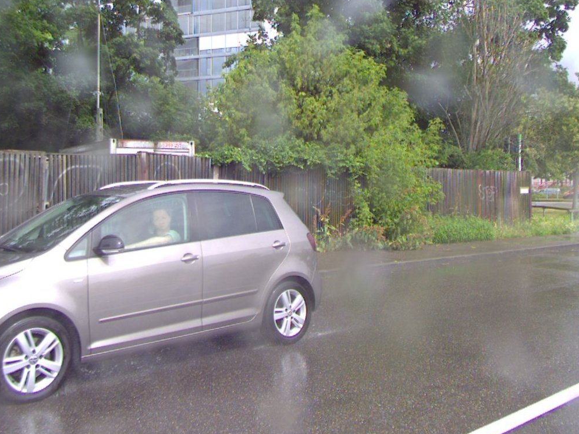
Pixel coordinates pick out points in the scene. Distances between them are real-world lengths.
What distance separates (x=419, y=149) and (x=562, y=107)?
24585 mm

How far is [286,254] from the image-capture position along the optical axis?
5708mm

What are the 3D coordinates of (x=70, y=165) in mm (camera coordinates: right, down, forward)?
(-3856, -864, 9655)

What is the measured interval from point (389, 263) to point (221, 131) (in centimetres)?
733

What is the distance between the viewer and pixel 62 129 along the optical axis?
2636 cm

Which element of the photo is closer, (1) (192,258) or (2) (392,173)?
(1) (192,258)

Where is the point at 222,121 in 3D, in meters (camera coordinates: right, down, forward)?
(-1.97, -2.68, 16.53)

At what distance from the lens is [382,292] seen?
585 inches

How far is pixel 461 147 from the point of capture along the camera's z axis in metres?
21.5

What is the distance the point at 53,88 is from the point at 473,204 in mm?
18398

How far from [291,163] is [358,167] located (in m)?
2.73

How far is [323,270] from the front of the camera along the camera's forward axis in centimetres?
615

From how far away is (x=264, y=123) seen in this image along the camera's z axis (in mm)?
17376

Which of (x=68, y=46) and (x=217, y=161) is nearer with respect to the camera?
(x=217, y=161)

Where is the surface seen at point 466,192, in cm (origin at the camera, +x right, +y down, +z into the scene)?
(542, -77, 1870)

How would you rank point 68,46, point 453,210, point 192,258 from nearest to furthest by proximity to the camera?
1. point 192,258
2. point 453,210
3. point 68,46

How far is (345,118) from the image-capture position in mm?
15938

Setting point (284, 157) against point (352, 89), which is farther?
point (352, 89)

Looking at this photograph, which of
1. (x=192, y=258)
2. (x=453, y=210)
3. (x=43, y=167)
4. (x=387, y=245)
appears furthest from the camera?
(x=453, y=210)

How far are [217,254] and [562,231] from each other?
18.8 meters

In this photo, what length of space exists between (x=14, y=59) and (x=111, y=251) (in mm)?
25529

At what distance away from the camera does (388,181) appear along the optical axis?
15.2 m

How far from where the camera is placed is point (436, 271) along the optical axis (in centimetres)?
1629
